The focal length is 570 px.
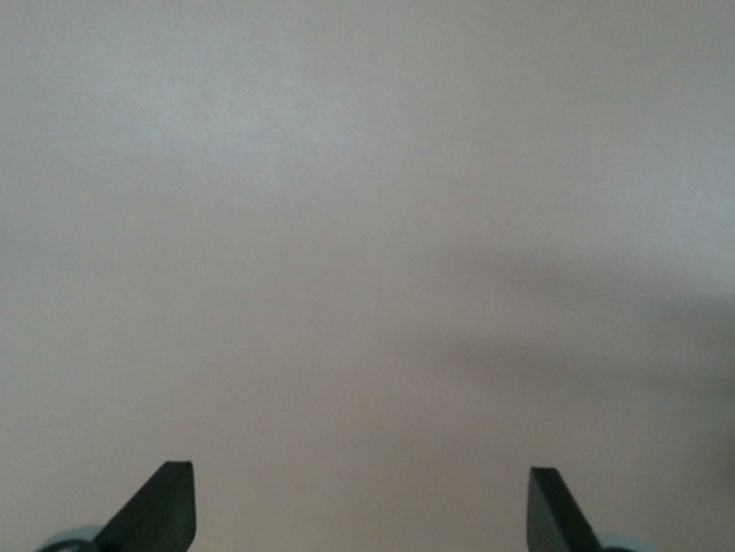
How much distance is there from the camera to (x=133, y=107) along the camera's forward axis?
0.598 m

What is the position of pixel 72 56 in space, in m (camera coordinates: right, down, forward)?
(-0.301, -0.225, 0.595)

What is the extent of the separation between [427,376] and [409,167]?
0.226m

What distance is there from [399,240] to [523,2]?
26.6cm

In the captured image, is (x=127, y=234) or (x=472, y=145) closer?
(x=472, y=145)

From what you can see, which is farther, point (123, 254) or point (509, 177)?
point (123, 254)

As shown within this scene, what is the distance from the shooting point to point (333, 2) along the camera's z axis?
567 mm

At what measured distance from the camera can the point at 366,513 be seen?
64.9cm

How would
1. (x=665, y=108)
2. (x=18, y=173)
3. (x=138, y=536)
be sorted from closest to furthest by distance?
(x=138, y=536)
(x=665, y=108)
(x=18, y=173)

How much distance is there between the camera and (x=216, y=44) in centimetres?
58.2

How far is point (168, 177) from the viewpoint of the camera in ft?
1.990

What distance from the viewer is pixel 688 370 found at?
1.957 feet

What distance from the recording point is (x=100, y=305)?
63.4 centimetres

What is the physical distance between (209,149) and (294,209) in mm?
107

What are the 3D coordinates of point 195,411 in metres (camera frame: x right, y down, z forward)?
(-0.193, 0.152, 0.645)

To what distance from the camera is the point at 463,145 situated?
579 millimetres

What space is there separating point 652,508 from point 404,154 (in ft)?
1.602

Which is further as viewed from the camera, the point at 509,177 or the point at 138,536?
the point at 509,177

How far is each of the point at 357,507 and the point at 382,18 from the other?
531mm

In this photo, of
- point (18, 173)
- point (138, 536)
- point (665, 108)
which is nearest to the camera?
point (138, 536)

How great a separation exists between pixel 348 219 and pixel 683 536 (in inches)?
20.75

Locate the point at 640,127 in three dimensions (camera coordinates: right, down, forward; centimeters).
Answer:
(27.8, -15.1, 56.3)

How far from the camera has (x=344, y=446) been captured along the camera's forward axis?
63.8 centimetres
